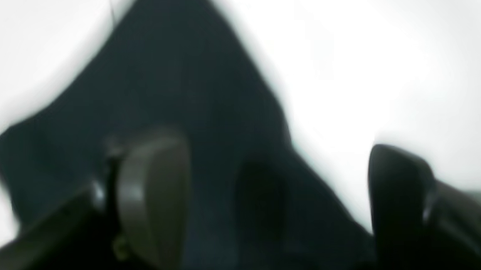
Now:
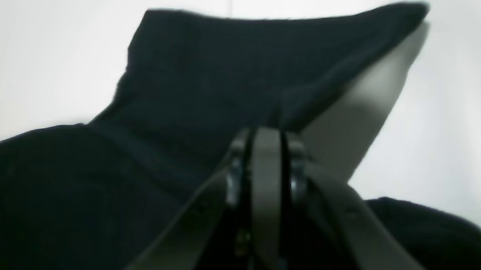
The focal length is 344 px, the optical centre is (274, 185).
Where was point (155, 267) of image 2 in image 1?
on the gripper
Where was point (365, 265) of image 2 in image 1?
on the gripper
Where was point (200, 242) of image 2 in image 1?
on the gripper
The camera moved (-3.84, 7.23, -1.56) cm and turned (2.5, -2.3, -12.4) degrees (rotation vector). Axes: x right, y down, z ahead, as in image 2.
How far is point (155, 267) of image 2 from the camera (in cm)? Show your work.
Match in image 1: it moves with the camera, so can't triangulate
Depth ≈ 6.8 cm
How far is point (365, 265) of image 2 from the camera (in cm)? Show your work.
Match in image 1: it moves with the camera, so can't triangulate
Depth ≈ 6.7 cm
